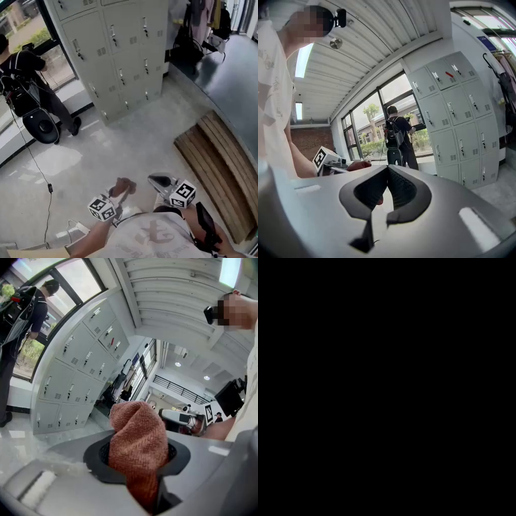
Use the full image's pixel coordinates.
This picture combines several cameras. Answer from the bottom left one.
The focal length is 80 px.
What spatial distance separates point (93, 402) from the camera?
3.952 feet

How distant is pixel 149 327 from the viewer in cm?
157.2

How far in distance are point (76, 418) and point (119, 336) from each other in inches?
56.42

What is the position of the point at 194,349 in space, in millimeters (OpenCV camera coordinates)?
(1350, -798, 1184)

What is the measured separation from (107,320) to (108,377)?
0.849 meters

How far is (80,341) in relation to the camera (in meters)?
0.672

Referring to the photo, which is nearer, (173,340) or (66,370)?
(66,370)

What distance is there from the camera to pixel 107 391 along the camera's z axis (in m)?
1.841

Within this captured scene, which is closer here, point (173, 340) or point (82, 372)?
point (82, 372)

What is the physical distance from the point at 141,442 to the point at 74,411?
1.229 m

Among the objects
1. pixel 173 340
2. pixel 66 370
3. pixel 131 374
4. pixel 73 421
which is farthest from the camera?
pixel 131 374

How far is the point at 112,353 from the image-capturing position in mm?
1131

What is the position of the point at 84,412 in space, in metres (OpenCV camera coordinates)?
(-0.726, 0.409, 1.105)

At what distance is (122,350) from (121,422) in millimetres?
1394

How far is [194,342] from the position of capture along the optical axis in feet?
3.748

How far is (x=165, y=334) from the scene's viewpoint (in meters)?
1.426

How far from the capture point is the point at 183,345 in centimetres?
128.1
